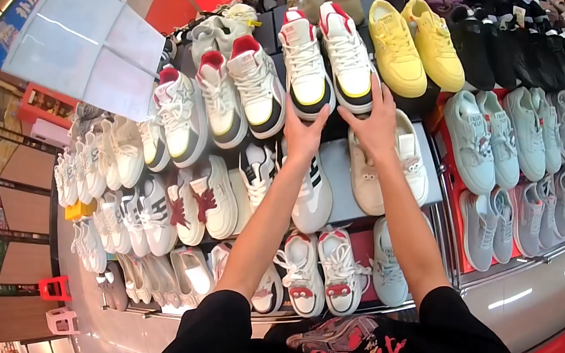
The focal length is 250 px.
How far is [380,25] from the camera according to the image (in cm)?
43.3

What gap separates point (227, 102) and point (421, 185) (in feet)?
1.507

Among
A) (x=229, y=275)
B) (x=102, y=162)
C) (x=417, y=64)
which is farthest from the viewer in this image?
(x=102, y=162)

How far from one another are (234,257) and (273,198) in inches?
4.67

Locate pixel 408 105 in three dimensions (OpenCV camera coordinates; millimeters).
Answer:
(344, -206, 613)

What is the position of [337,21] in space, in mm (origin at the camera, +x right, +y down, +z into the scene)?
(103, -311, 416)

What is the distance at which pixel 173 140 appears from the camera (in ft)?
1.837

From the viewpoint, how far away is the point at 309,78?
0.477 metres

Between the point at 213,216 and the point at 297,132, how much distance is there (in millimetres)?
315

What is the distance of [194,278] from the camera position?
2.316 feet

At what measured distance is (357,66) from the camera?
45.0cm

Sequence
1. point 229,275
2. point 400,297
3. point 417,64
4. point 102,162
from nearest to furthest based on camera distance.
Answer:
point 229,275 < point 417,64 < point 400,297 < point 102,162

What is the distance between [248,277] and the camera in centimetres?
38.6

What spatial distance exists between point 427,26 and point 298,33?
10.98 inches

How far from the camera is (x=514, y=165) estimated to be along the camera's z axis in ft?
1.369

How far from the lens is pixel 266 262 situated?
413mm

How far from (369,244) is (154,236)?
24.26 inches

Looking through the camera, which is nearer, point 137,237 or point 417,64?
point 417,64

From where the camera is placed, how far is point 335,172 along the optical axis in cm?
60.3

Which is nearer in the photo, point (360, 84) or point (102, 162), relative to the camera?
point (360, 84)

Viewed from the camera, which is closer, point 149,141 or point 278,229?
point 278,229

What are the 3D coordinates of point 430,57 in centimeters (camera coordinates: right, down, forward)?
(30.9, -26.4, 42.1)

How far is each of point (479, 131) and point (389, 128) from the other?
24.2 cm
